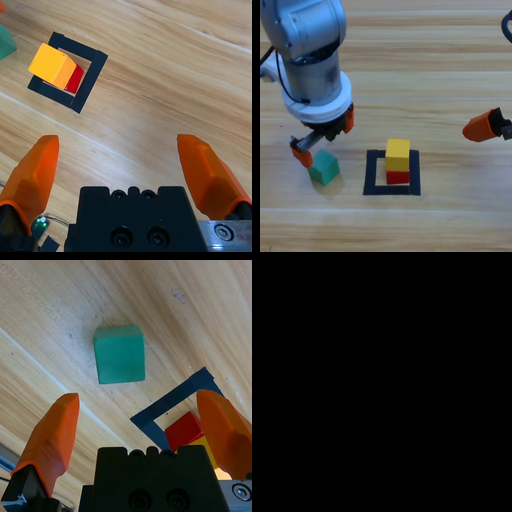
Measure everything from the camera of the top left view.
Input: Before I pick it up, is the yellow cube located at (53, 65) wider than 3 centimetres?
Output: yes
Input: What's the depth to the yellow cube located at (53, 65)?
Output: Somewhere near 252 millimetres.
